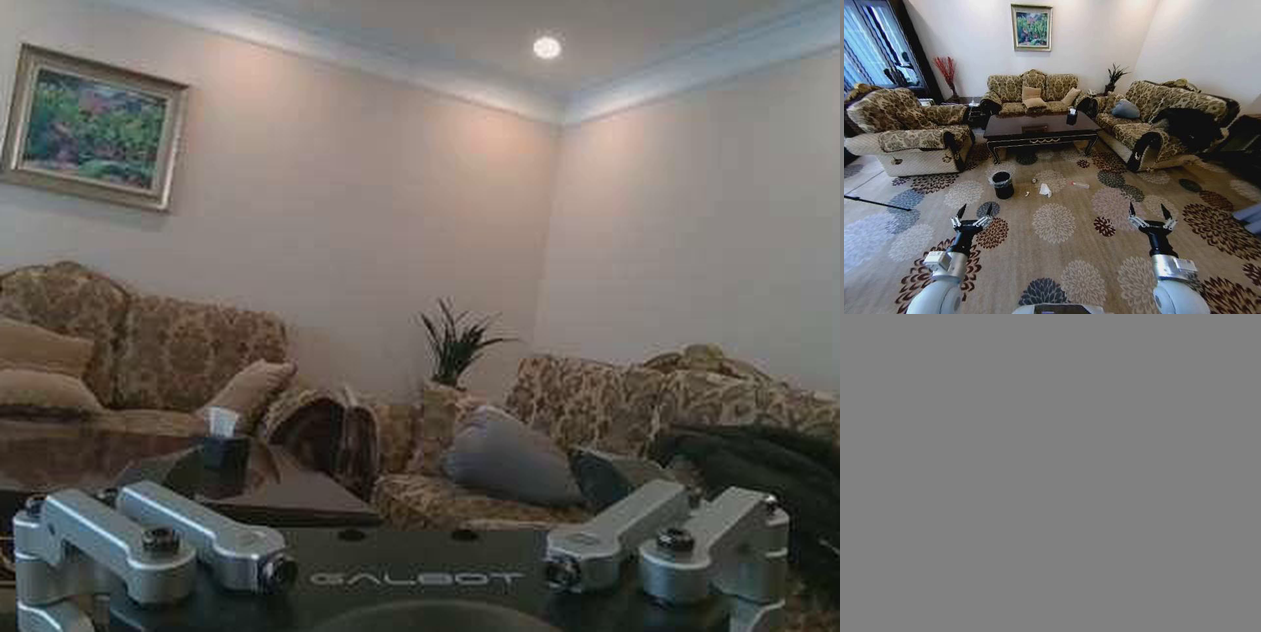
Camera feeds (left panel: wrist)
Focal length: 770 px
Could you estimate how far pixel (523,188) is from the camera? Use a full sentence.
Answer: The distance between the camera and pixel (523,188) comes out to 4.76 m.
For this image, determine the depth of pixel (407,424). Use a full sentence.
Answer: Measured from the camera, pixel (407,424) is 2.99 m away.
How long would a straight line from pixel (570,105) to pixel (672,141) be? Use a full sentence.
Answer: Measured in 3D, the distance from pixel (570,105) to pixel (672,141) is 0.99 m.
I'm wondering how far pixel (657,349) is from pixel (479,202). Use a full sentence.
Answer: The direct distance between pixel (479,202) and pixel (657,349) works out to 1.39 m.
